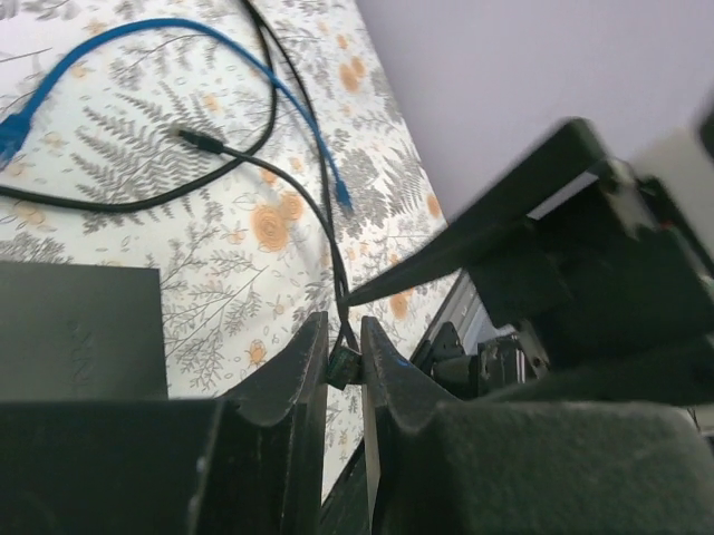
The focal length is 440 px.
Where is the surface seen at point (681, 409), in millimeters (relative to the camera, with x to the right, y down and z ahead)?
(113, 47, 147)

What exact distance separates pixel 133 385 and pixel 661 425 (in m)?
0.281

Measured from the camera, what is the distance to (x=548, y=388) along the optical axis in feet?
0.558

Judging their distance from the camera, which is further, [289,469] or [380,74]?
[380,74]

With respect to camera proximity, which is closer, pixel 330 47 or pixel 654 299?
pixel 654 299

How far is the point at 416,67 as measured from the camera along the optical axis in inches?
26.52

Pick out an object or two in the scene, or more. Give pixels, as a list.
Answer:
- small dark plug (343, 366)
- blue cable (133, 27)

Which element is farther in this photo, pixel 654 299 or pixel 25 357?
pixel 25 357

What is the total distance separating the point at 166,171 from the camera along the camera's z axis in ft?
1.104

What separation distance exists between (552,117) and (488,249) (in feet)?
1.706

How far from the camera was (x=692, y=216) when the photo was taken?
15.8 centimetres

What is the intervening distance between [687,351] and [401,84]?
0.641 metres

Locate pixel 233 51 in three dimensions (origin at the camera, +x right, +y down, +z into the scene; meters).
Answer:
(-0.111, -0.212, 0.420)

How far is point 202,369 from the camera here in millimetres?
328

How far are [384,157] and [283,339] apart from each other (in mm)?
327

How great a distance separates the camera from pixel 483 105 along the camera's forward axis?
2.160 feet

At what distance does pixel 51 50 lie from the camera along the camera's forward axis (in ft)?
0.940

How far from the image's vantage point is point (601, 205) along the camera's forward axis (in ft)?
0.564
